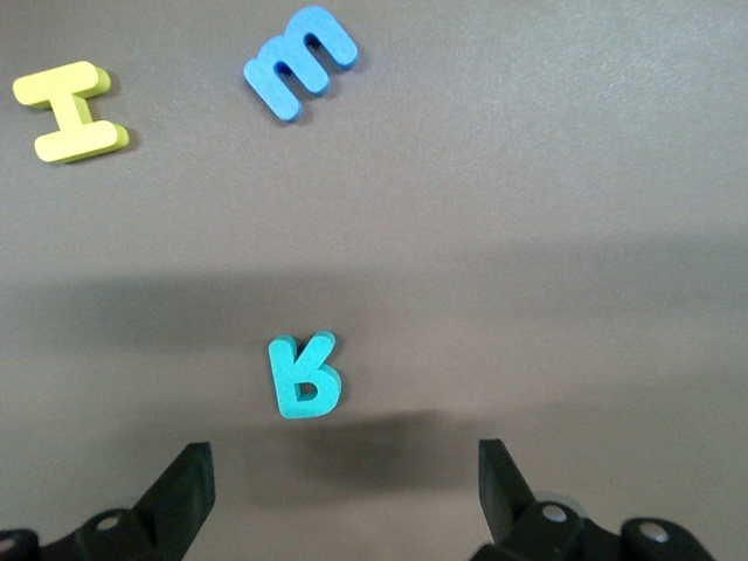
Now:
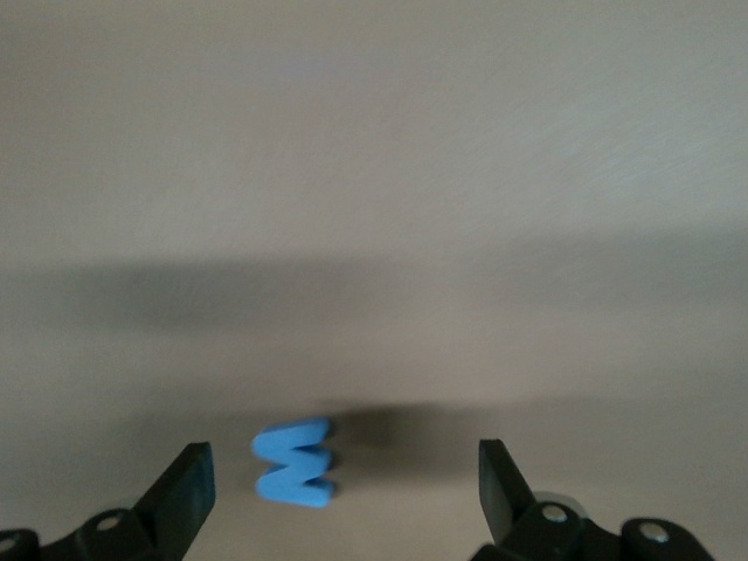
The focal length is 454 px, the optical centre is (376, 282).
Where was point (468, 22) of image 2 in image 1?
out of view
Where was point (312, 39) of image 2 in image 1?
out of view
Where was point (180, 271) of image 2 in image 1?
out of view
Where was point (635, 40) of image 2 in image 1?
out of view
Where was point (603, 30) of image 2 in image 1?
out of view
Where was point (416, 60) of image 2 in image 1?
out of view
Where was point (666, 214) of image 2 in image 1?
out of view
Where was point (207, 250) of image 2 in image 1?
out of view
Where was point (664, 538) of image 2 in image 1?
on the gripper
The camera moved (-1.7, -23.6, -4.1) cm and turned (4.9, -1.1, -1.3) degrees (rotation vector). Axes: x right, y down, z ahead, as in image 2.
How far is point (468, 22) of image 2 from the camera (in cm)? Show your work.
Match in image 1: out of view, so can't triangulate
Depth by eye ≈ 17.7 cm
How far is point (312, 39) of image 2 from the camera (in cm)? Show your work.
Match in image 1: out of view, so can't triangulate
Depth by eye ≈ 18.2 cm
